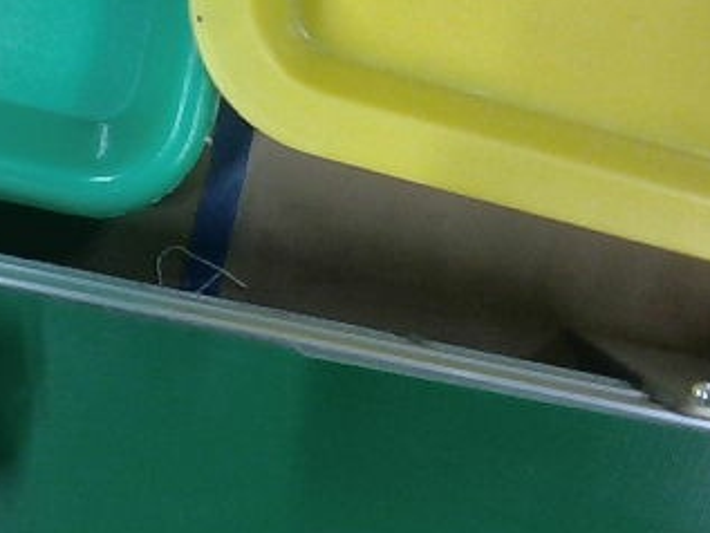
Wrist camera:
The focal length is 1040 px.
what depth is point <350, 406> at 10.1 inches
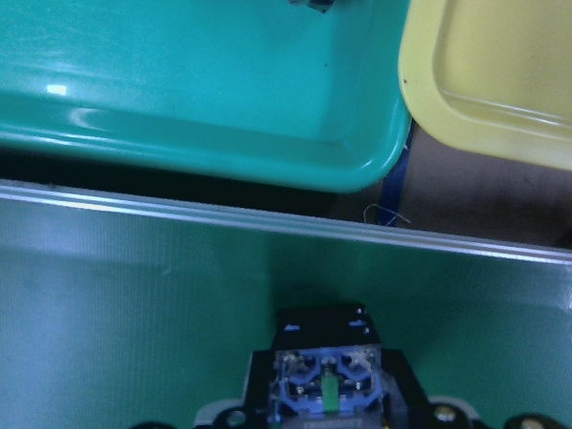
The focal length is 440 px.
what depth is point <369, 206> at 8.8 inches
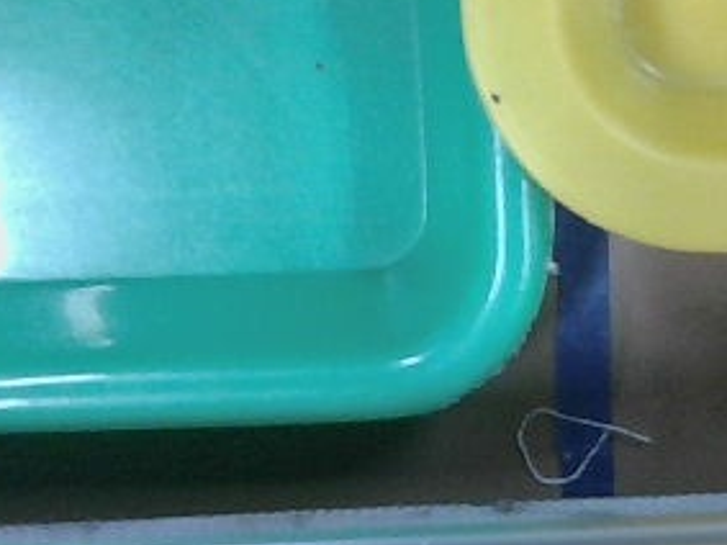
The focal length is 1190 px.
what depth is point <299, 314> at 8.1 inches
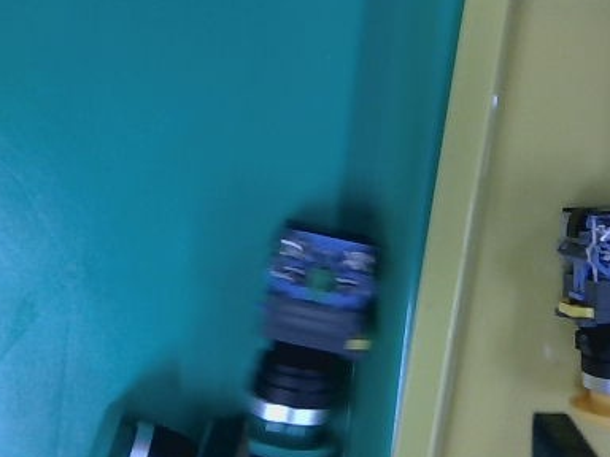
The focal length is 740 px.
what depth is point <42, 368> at 10.7 inches
